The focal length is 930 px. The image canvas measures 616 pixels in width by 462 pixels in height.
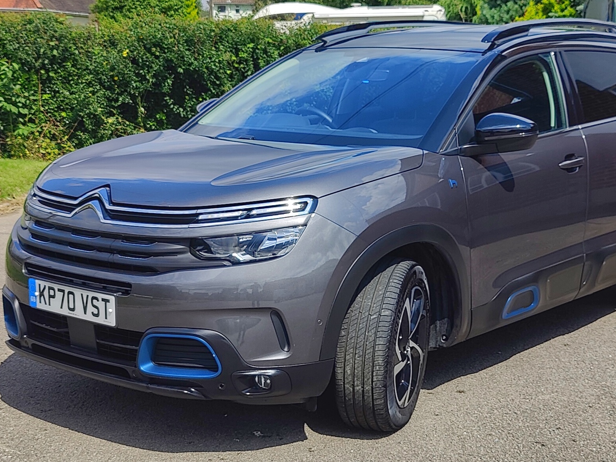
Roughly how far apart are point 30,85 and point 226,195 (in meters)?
10.8

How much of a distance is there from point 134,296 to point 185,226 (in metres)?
0.34

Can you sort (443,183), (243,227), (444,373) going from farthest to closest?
(444,373) → (443,183) → (243,227)

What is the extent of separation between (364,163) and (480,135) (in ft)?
2.37

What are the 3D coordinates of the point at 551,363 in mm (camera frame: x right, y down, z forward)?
(1360, 739, 5136)

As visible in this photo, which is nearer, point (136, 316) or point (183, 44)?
point (136, 316)

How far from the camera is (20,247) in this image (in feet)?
13.7

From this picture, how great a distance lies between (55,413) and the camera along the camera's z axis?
172 inches

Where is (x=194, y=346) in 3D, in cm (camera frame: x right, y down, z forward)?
(-44, 45, 362)

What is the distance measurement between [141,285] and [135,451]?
0.80 metres

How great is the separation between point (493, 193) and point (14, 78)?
34.2 ft

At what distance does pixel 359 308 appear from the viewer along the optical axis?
3813mm

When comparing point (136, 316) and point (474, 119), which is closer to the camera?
point (136, 316)

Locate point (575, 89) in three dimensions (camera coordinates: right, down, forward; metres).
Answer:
(1.51, -0.80, 5.22)

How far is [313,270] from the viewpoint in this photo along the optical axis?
359 cm

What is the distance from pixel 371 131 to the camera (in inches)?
179

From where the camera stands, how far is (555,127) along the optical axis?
4975 mm

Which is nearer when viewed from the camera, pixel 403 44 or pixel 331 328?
pixel 331 328

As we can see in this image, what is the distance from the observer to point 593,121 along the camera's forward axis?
5.25m

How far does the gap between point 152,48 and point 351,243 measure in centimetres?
1102

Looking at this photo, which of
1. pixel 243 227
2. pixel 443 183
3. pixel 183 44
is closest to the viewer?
pixel 243 227

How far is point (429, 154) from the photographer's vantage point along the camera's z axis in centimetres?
423

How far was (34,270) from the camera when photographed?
3979 millimetres
